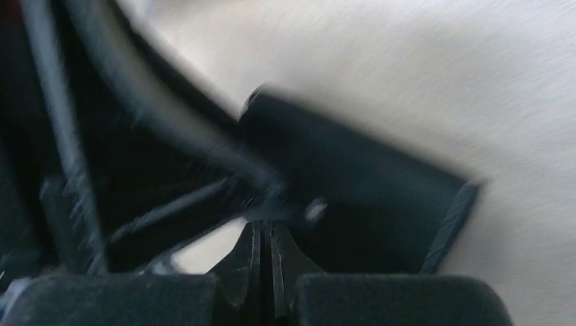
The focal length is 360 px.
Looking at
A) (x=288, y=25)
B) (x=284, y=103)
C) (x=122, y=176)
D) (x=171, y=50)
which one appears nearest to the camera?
(x=122, y=176)

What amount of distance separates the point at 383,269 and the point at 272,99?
8.7cm

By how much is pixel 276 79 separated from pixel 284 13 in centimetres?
3.5

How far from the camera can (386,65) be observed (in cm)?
15.3

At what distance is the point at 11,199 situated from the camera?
8.8cm

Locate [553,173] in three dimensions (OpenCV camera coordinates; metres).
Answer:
(0.086, 0.003, 0.118)

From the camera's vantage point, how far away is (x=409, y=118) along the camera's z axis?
0.484ft

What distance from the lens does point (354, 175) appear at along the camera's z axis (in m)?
0.14

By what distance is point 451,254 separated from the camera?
139 mm

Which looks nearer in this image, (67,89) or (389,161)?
(67,89)

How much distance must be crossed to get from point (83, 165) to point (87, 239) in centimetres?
2.6

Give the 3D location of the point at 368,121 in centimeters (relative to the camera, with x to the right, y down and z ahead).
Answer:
(3.5, -1.8, 16.0)

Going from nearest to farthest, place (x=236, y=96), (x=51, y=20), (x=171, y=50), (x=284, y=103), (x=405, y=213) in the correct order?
(x=51, y=20), (x=405, y=213), (x=284, y=103), (x=236, y=96), (x=171, y=50)

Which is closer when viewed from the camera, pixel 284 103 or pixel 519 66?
pixel 519 66

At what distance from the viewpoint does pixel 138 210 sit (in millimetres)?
112

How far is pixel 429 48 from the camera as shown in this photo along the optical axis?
14.1cm

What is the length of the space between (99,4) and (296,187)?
4.21 inches

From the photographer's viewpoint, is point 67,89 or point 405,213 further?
point 405,213

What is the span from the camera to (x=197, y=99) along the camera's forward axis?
0.498ft

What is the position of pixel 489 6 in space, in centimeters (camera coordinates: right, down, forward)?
(7.1, -5.6, 12.7)

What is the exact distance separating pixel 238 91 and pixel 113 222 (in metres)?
0.13

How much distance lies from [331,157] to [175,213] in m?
0.07

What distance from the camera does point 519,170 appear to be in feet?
0.41
